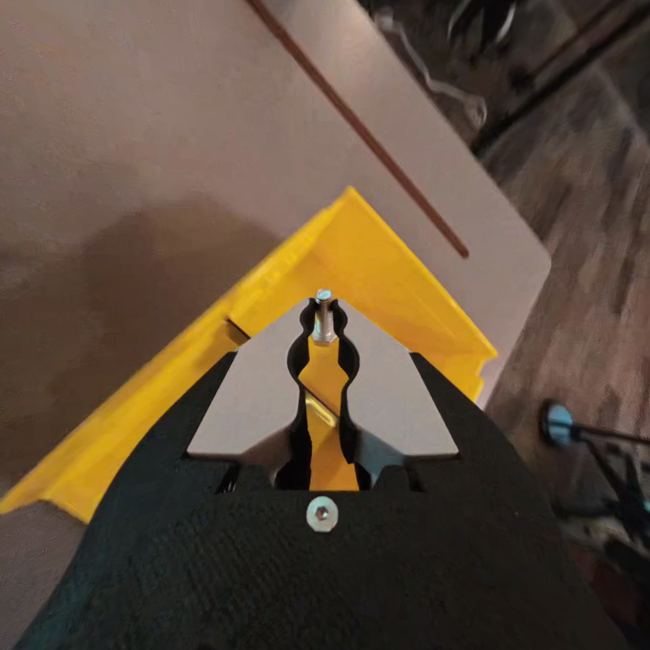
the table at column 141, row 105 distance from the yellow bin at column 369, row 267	27.8 cm
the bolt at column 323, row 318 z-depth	14.5 cm
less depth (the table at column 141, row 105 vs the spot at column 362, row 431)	the spot at column 362, row 431
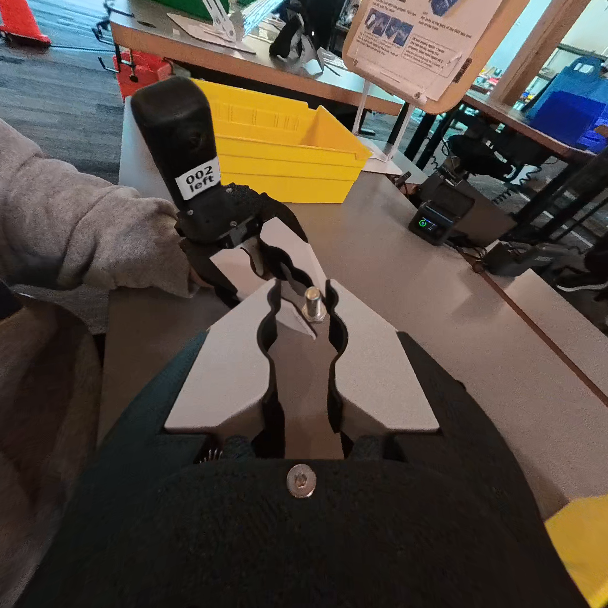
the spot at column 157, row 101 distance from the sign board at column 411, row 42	68.5 cm
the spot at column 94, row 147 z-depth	154.6 cm
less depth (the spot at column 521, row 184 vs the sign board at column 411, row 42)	the sign board at column 411, row 42
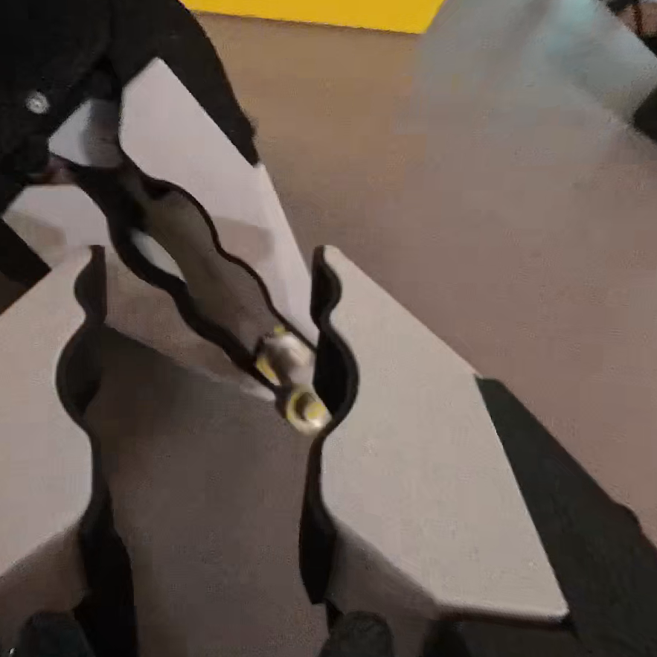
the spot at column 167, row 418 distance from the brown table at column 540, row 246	20.7 cm
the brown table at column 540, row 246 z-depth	31.5 cm
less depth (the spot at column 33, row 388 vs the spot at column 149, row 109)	the spot at column 33, row 388
